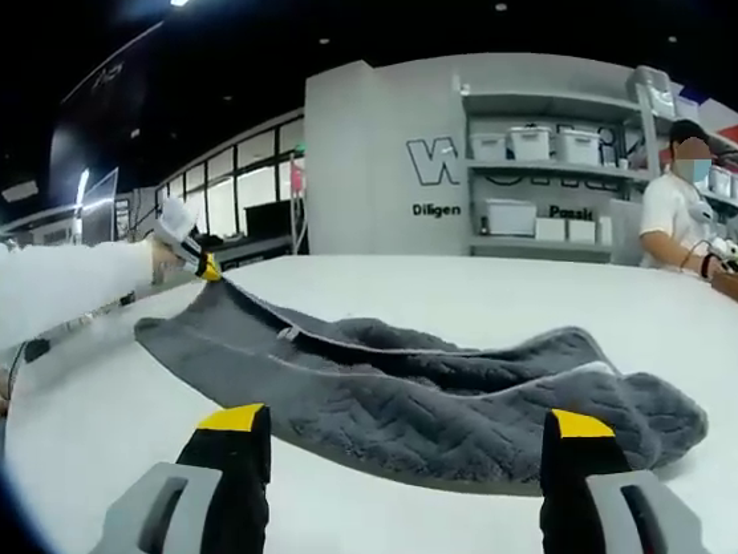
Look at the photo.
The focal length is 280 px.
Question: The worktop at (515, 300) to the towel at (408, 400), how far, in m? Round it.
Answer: 0.35

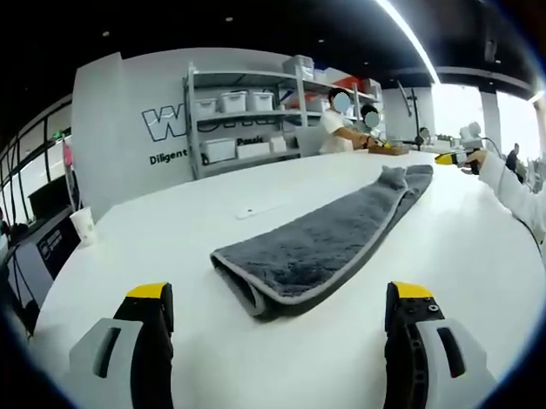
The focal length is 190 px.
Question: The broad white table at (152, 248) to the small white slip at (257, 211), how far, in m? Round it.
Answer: 0.22

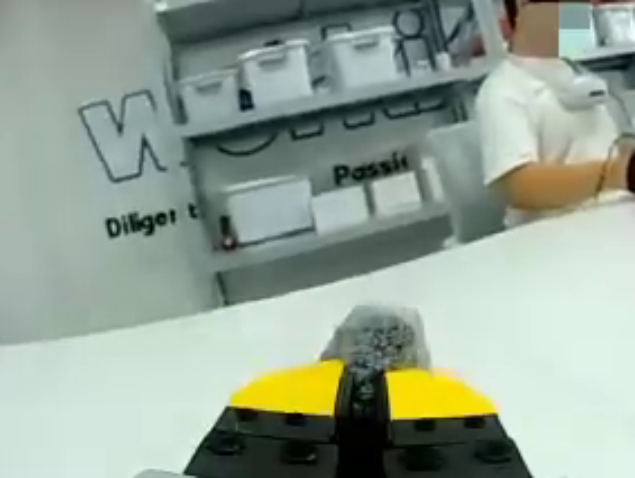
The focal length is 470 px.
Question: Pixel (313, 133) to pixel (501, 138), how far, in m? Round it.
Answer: 1.63

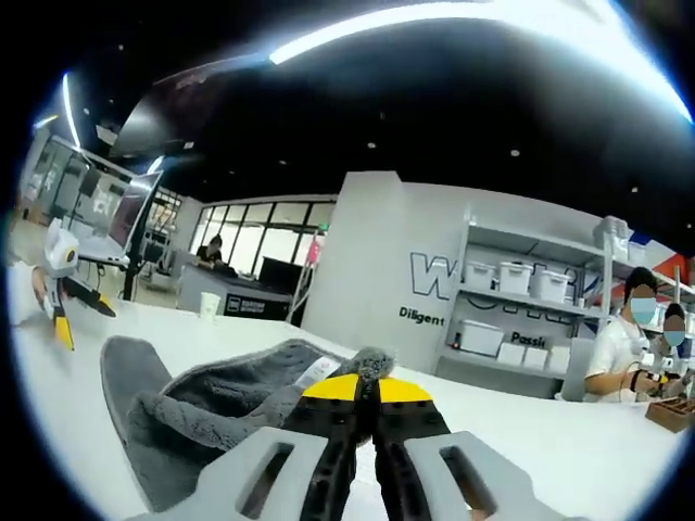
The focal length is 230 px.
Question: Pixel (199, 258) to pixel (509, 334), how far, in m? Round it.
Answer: 4.01

